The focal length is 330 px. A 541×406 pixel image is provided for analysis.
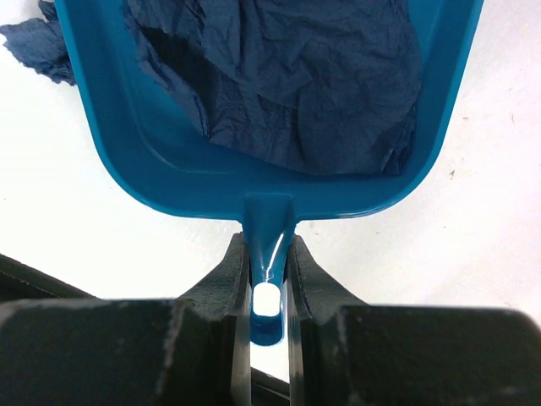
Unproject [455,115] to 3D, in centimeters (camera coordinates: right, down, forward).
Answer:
(9.8, -4.9, 17.7)

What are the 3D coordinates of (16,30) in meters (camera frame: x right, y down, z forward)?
(-0.113, -0.076, 0.143)

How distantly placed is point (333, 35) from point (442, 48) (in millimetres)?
37

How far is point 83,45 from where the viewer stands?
3.82 inches

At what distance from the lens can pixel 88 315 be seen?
3.3 cm

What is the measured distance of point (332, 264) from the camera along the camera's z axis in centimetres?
22.2

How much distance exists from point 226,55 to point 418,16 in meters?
0.07

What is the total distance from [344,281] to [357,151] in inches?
4.84

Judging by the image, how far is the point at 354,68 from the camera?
4.62 inches

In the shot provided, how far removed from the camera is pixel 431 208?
0.666 feet

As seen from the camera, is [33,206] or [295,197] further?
[33,206]

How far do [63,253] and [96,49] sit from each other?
0.17m

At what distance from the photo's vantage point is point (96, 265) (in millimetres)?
223

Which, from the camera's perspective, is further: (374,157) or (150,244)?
(150,244)

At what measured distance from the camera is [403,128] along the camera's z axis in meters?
0.13

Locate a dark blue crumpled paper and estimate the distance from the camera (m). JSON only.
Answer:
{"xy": [287, 76], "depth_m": 0.116}

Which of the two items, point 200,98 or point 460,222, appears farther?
point 460,222

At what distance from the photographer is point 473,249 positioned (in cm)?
21.6
